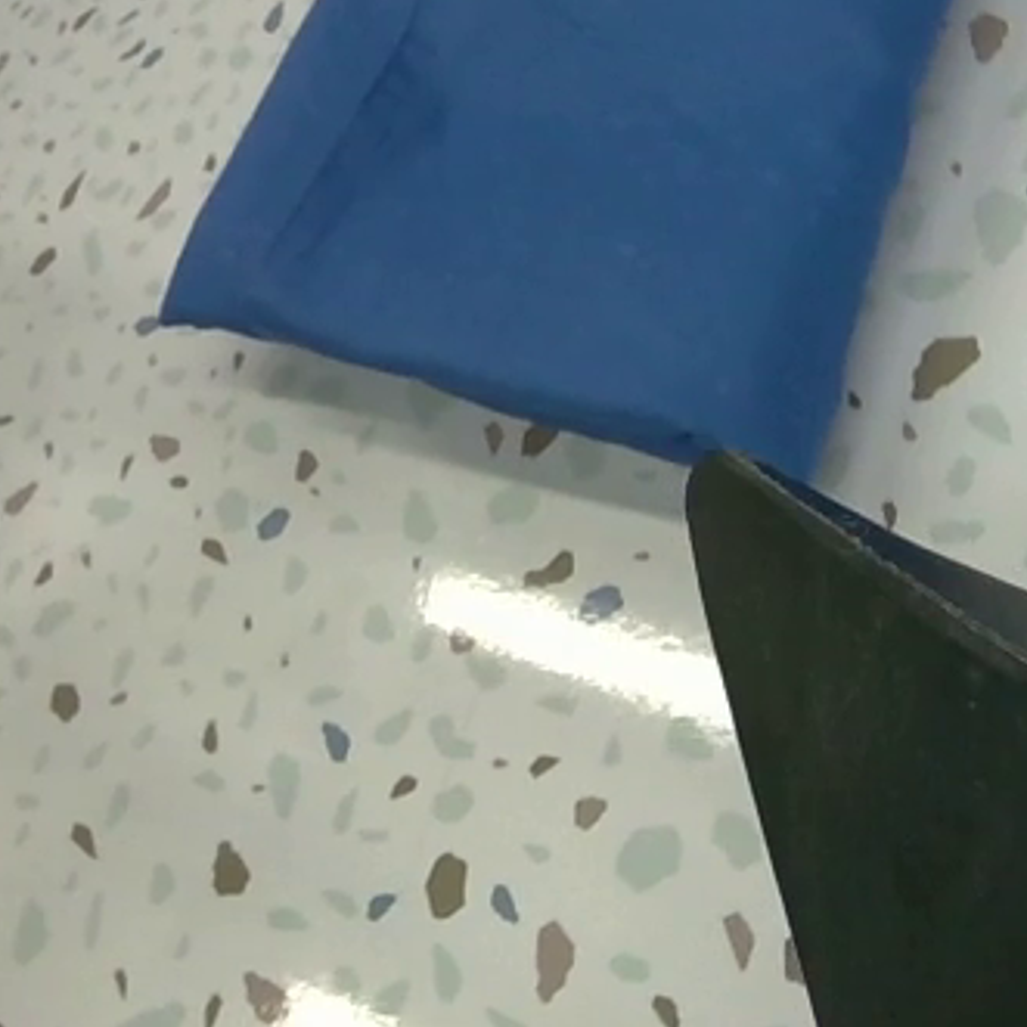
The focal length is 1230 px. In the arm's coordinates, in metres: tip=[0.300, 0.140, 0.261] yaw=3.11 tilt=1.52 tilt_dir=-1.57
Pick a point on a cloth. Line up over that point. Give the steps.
Cloth: pixel (569, 156)
Where the gripper would land: (871, 864)
Error right in the image ≈ -0.027 m
Error up in the image ≈ 0.208 m
Image right, in the arm's axes = (cos(yaw), sin(yaw)) = (cos(3.11), sin(3.11)) = (-1.000, 0.032)
Image up, in the arm's axes = (-sin(yaw), cos(yaw)) = (-0.032, -1.000)
Move = error right × image right + error up × image up = -0.027 × (-1.000, 0.032) + 0.208 × (-0.032, -1.000) = (0.020, -0.209) m
Target = tip + move = (0.300, 0.140) + (0.020, -0.209) = (0.320, -0.069) m
Length of the move = √(0.020² + (-0.209)²) = 0.210 m
Lined up to begin with (within 0.02 m)? 0.210 ≥ 0.02, so no
